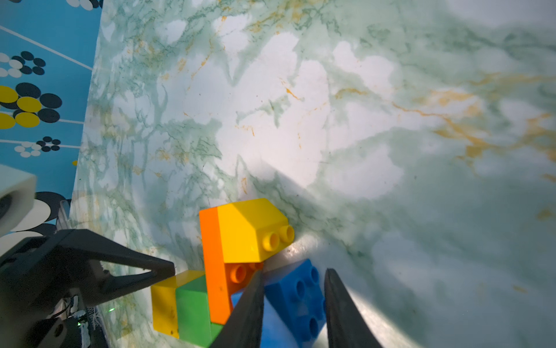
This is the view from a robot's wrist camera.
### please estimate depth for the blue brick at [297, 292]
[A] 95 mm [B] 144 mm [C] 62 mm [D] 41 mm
A

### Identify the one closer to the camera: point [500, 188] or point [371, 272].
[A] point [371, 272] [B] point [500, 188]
B

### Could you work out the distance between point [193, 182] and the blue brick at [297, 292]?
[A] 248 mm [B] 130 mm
B

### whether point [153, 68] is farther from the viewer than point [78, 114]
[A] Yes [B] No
B

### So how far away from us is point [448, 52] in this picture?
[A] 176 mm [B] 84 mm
B

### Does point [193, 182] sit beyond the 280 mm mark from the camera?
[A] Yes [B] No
B

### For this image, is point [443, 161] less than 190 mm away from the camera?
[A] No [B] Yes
B

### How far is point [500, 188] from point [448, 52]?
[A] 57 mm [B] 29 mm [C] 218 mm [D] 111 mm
A

